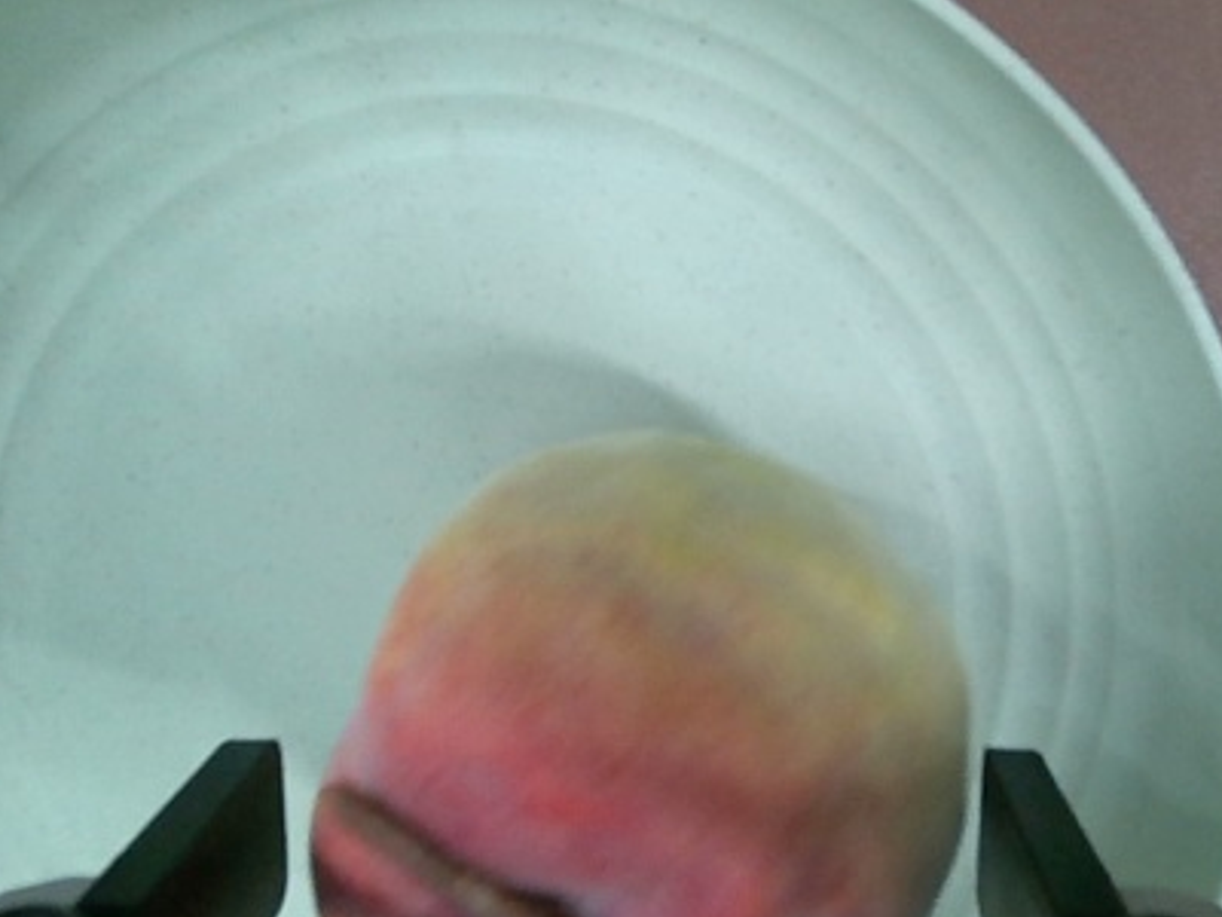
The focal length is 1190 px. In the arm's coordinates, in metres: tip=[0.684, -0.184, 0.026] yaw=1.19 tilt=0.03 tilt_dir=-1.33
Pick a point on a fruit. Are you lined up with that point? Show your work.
Fruit: at (640, 814)
Going straight down, the gripper lands at: (641, 774)
Gap right in the image ≈ 0.001 m
Gap up in the image ≈ 0.007 m (measured parallel to the ground, though from here the point appears below the landing spot)
Image right, in the arm's axes = (cos(yaw), sin(yaw)) = (cos(1.19), sin(1.19)) = (0.372, 0.928)
Image up, in the arm's axes = (-sin(yaw), cos(yaw)) = (-0.928, 0.372)
Move = gap right * image right + gap up * image up = 0.001 * (0.372, 0.928) + 0.007 * (-0.928, 0.372) = (-0.006, 0.004) m
Target = tip + move = (0.684, -0.184) + (-0.006, 0.004) = (0.678, -0.180) m
Distance to move = sqrt((-0.006)^2 + 0.004^2) = 0.007 m
Lined up (within 0.02 m)? 0.007 < 0.02, so yes
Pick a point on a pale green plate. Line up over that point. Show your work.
Pale green plate: at (340, 172)
Going straight down, the gripper lands at: (641, 774)
Gap right in the image ≈ -0.045 m
Gap up in the image ≈ 0.083 m
Image right, in the arm's axes = (cos(yaw), sin(yaw)) = (cos(1.19), sin(1.19)) = (0.372, 0.928)
Image up, in the arm's axes = (-sin(yaw), cos(yaw)) = (-0.928, 0.372)
Move = gap right * image right + gap up * image up = -0.045 * (0.372, 0.928) + 0.083 * (-0.928, 0.372) = (-0.094, -0.011) m
Target = tip + move = (0.684, -0.184) + (-0.094, -0.011) = (0.590, -0.195) m
Distance to move = sqrt((-0.094)^2 + (-0.011)^2) = 0.095 m
Already lined up (within 0.02 m)? 0.095 >= 0.02, so no
